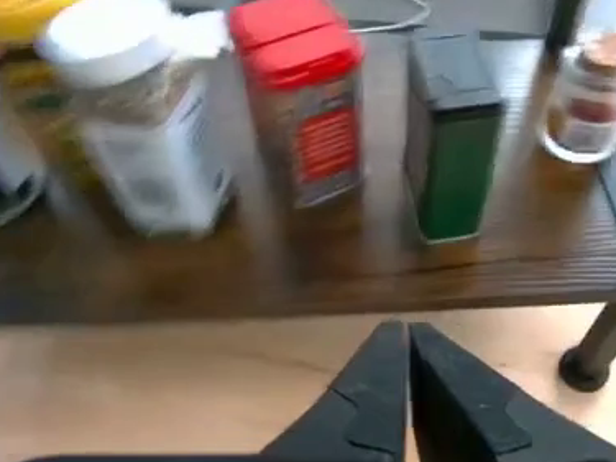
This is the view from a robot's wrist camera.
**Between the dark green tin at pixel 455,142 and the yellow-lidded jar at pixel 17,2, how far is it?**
179 millimeters

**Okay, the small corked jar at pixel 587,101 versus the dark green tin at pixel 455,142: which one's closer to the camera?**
The dark green tin

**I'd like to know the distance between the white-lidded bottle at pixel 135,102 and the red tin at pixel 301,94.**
67 millimeters

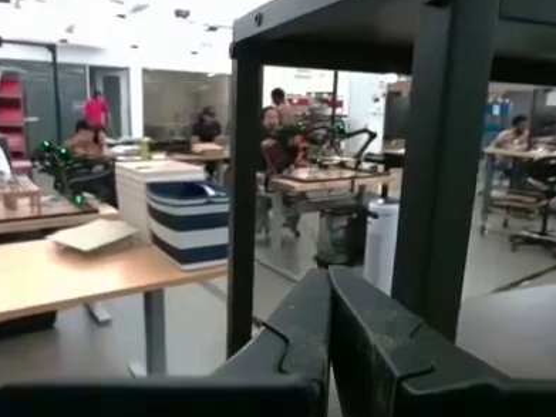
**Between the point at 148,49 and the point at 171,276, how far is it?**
3798 millimeters

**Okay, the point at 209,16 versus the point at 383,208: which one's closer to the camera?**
The point at 383,208

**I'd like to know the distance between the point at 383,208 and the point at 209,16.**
3469 millimeters

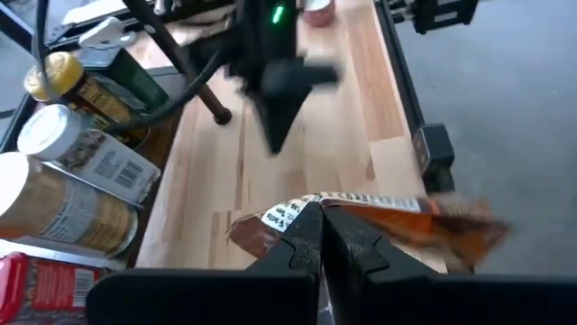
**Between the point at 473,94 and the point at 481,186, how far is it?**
398 millimeters

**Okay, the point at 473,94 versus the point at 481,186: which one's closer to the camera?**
The point at 481,186

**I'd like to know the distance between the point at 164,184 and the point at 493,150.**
1122 millimeters

